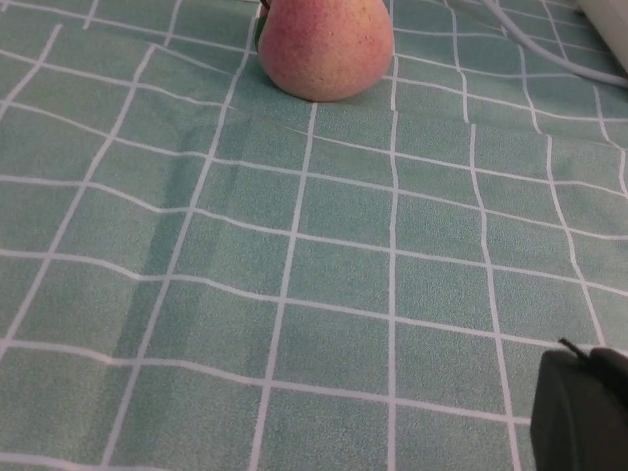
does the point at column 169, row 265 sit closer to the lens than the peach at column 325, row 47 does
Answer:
yes
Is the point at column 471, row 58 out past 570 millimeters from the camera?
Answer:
no
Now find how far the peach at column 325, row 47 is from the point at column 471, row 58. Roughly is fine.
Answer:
153 millimeters
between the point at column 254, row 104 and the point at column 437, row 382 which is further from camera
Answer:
the point at column 254, row 104
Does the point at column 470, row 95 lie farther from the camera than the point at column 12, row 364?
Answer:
yes
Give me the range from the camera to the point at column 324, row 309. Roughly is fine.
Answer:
240 millimeters
